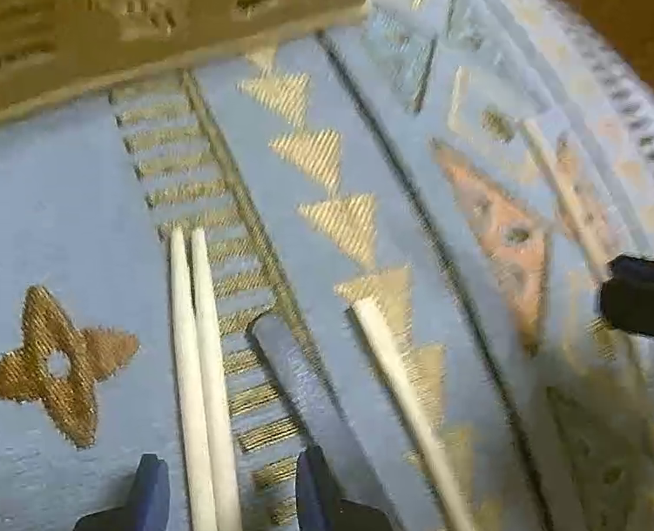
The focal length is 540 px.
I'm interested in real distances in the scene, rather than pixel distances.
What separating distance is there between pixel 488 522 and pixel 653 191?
0.683 ft

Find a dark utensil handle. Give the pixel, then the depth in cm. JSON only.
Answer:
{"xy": [297, 378], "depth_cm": 13.7}

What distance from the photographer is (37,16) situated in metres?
0.112

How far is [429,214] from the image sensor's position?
0.177m

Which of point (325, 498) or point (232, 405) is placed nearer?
point (325, 498)

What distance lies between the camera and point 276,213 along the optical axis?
0.507 ft

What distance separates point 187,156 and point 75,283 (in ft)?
0.166

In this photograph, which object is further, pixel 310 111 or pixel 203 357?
pixel 310 111

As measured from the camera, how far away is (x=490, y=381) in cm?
16.1

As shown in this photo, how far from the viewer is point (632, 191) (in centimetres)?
24.2

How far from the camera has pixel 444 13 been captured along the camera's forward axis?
23.4 centimetres

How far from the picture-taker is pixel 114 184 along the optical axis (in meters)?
0.140

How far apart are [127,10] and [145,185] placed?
0.051 meters

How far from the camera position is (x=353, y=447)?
0.443 feet

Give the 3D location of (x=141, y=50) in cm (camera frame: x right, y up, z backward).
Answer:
(-5.3, 6.7, -14.7)

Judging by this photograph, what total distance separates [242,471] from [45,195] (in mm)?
91

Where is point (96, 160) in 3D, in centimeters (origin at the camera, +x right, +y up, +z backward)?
(-6.4, 3.1, -14.0)

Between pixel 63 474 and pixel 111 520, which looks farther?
pixel 63 474

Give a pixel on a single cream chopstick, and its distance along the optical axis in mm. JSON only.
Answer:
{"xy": [410, 404], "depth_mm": 145}
